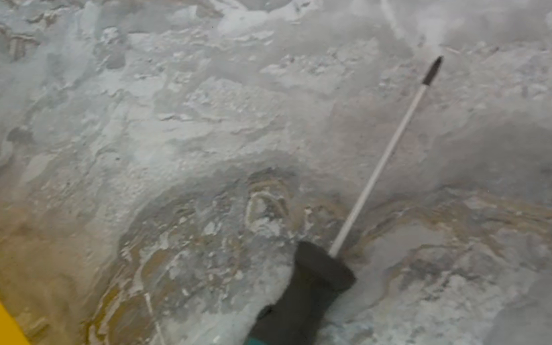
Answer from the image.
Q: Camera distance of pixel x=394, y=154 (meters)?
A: Approx. 0.16 meters.
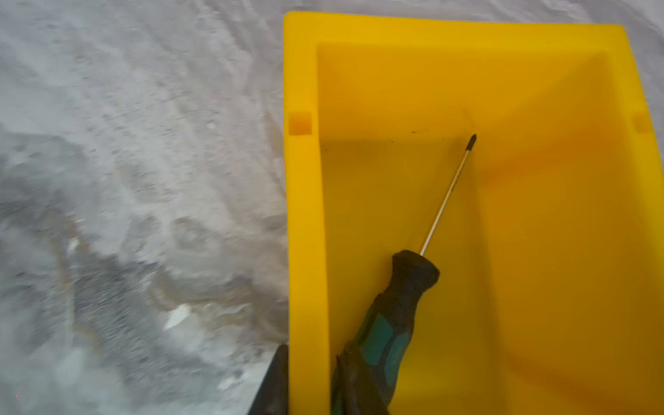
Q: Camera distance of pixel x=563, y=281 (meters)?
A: Approx. 0.12 meters.
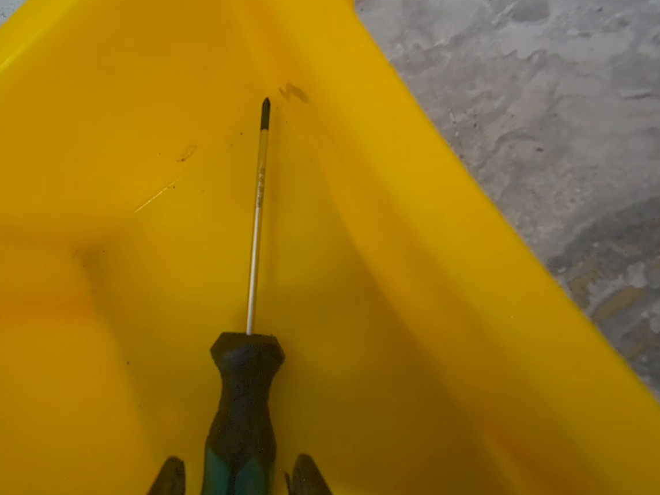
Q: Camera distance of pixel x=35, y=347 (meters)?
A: Approx. 0.10 meters.
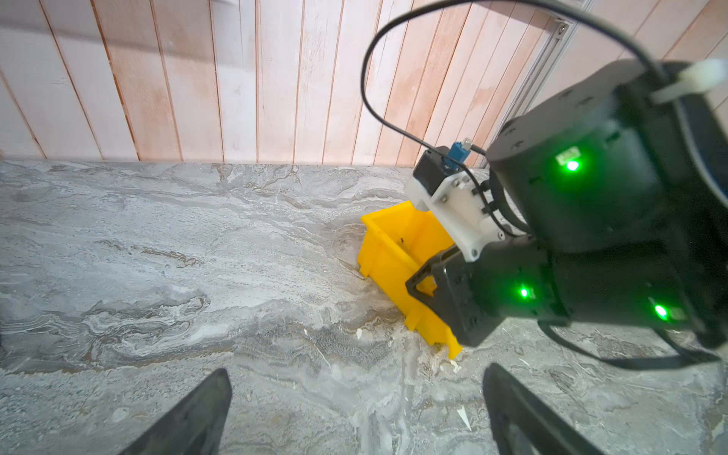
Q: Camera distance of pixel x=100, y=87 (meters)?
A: Approx. 0.39 meters.
